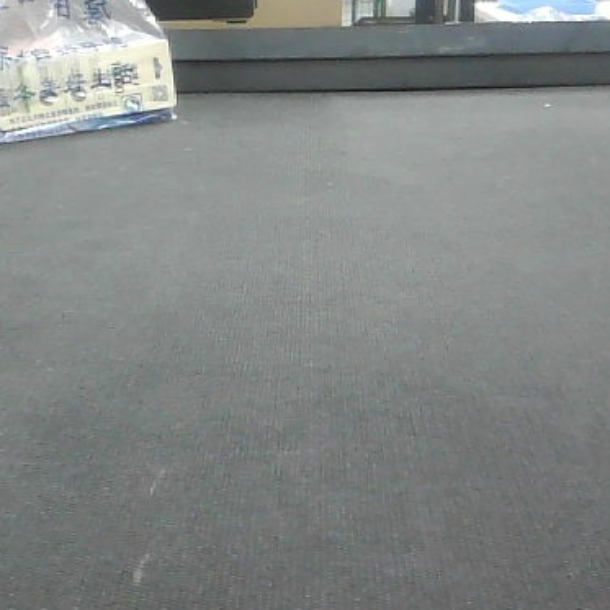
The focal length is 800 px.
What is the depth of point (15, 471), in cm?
31.3
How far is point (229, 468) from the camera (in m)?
0.313
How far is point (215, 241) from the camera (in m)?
0.549
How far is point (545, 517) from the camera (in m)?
0.283
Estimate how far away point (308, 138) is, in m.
0.803
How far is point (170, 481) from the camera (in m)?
0.304
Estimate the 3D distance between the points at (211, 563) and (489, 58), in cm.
88.5
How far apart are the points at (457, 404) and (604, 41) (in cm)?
81.0
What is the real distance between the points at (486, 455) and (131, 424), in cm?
14.7
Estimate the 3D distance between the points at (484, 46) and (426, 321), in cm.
67.8
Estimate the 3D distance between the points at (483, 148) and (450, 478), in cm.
50.5
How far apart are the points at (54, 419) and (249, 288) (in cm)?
16.0
